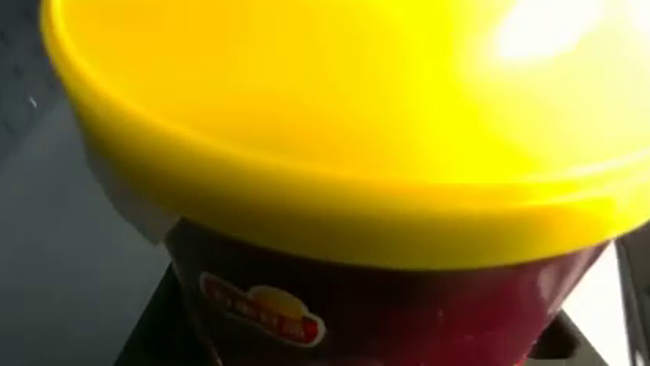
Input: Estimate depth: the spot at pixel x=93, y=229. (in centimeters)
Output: 28.9
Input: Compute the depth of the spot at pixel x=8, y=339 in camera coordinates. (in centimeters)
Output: 24.1
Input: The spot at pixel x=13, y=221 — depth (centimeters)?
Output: 29.1
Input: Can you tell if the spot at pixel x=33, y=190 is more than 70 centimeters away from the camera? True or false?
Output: false
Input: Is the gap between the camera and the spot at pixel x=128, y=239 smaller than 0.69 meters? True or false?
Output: true
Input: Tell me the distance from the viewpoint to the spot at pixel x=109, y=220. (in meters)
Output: 0.294
